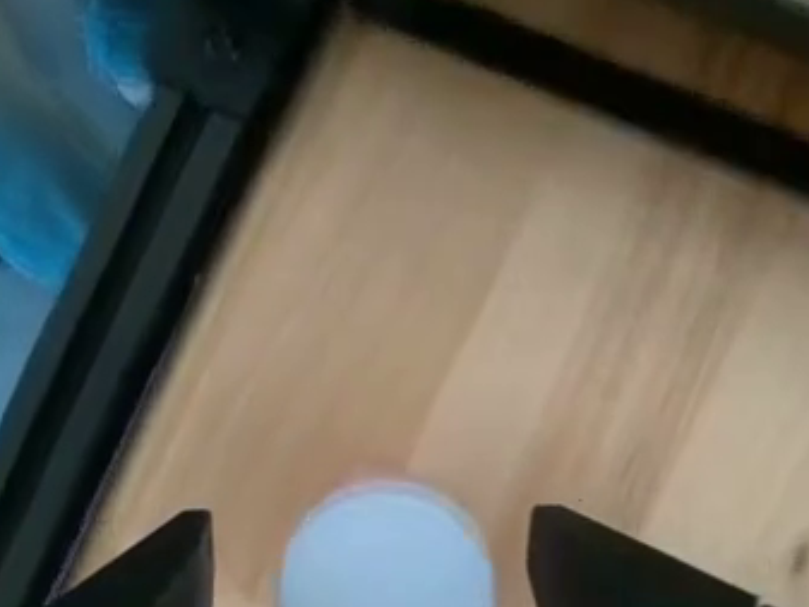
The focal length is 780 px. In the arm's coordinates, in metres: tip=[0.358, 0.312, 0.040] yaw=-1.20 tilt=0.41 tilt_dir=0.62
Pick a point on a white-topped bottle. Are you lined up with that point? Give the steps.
White-topped bottle: pixel (385, 591)
Going straight down, the gripper lands at: (388, 542)
Gap right in the image ≈ 0.000 m
Gap up in the image ≈ -0.003 m
Image right, in the arm's axes = (cos(yaw), sin(yaw)) = (cos(-1.20), sin(-1.20)) = (0.362, -0.932)
Image up, in the arm's axes = (-sin(yaw), cos(yaw)) = (0.932, 0.362)
Move = gap right * image right + gap up * image up = 0.000 * (0.362, -0.932) + (-0.003) * (0.932, 0.362) = (-0.003, -0.001) m
New position = tip + move = (0.358, 0.312) + (-0.003, -0.001) = (0.355, 0.311) m
Distance to move = sqrt((-0.003)^2 + (-0.001)^2) = 0.003 m
Lined up (within 0.02 m)? 0.003 < 0.02, so yes
